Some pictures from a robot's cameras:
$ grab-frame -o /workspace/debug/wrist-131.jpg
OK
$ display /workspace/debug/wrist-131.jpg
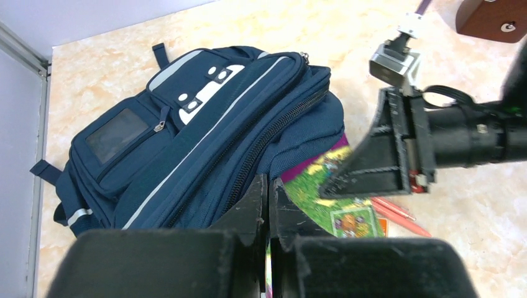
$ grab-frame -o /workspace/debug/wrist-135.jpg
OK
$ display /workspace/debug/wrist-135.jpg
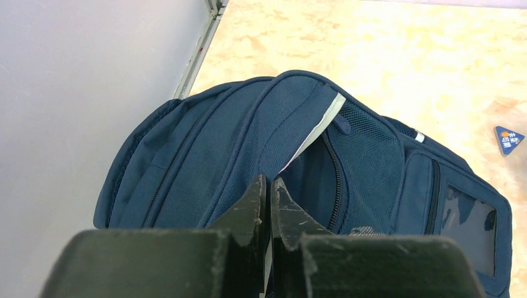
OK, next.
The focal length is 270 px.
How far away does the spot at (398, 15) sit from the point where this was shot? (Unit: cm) The camera is 56.7 cm from the spot at (398, 15).
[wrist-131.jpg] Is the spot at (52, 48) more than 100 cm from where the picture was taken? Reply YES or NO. NO
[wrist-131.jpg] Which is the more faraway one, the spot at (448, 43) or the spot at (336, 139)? The spot at (448, 43) lies farther out.
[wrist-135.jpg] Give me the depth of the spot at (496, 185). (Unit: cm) Around 39.5 cm.
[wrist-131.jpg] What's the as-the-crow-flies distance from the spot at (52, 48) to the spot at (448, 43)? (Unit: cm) I'd say 81.7 cm.
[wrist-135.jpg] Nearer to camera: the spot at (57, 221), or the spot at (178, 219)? Closer: the spot at (178, 219)
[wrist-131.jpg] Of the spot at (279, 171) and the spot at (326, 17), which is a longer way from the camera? The spot at (326, 17) is more distant.
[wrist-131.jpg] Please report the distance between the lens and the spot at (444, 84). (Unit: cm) Approximately 46.5 cm.
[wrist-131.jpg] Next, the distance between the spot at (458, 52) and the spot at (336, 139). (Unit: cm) Close to 38.9 cm.
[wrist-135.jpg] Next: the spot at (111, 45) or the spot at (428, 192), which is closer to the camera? The nearer one is the spot at (428, 192).
